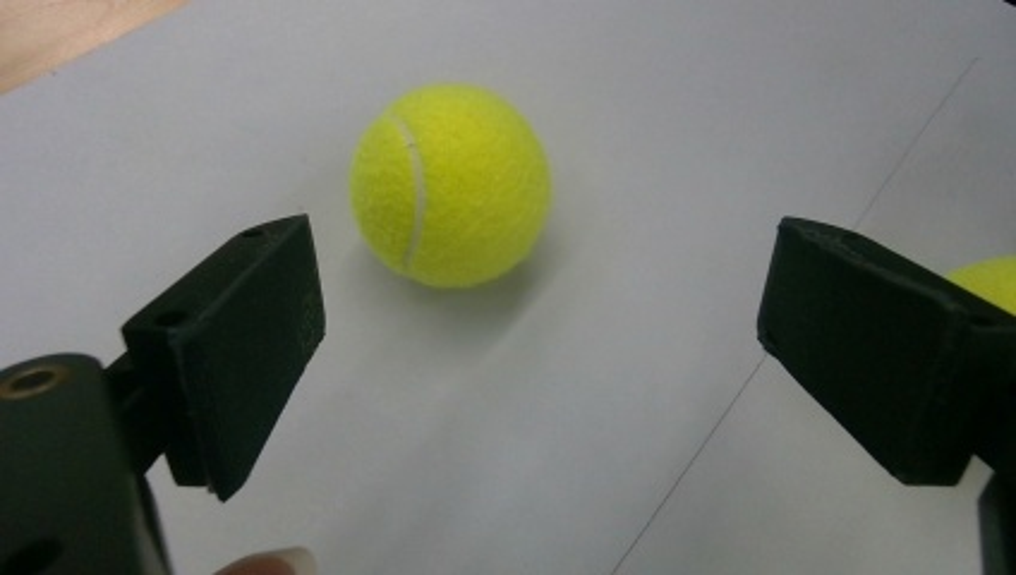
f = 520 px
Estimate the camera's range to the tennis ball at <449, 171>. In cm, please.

That's 14.6 centimetres.

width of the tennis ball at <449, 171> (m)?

Around 0.061 metres across.

